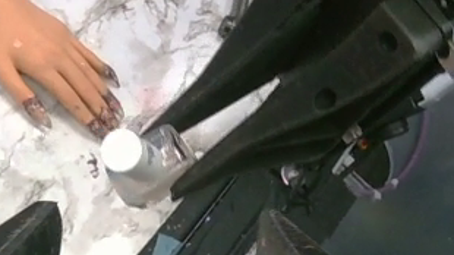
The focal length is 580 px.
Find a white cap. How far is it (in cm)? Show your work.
Location: (120, 150)
Edge pixels: (122, 129), (122, 172)
Size in the image = 172 - 129 = 43 px
Physical size ≈ 1.5 cm
Depth = focal length * physical size / size in the image = 580 * 1.5 / 43 = 20.2 cm
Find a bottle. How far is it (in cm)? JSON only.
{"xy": [147, 164], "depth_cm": 21.4}
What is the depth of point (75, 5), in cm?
61.2
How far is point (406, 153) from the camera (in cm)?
73.1
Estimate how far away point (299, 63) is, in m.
0.263
